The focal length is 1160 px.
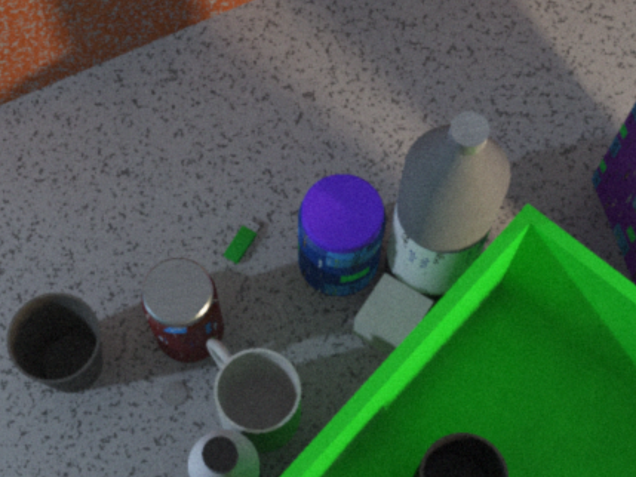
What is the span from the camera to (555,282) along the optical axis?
1.088 metres

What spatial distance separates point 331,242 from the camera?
1.062 m

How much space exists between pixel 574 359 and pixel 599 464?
0.105 meters

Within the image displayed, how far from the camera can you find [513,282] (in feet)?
3.796

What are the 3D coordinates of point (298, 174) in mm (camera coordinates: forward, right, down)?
(1232, -21, -68)

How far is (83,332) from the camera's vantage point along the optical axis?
1146mm

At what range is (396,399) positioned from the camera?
1142 mm

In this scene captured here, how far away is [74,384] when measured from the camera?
3.570ft

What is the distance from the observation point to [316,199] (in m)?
1.077

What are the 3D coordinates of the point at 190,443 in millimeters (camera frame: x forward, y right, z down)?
(1126, -125, 201)

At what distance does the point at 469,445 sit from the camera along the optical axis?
3.503ft

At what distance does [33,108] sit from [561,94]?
569mm
